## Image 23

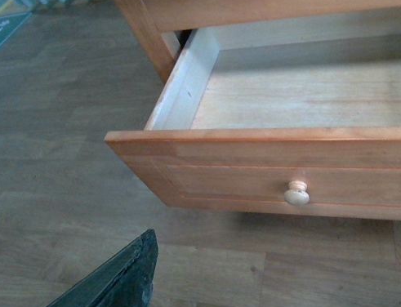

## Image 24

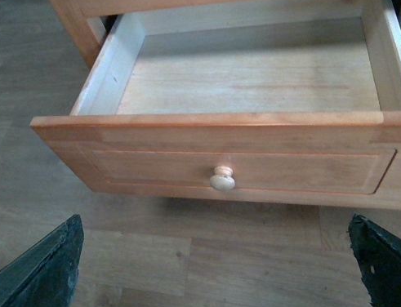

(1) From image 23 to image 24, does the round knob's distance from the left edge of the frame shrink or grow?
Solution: shrink
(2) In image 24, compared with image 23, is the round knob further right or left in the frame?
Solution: left
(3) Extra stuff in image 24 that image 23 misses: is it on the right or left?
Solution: right
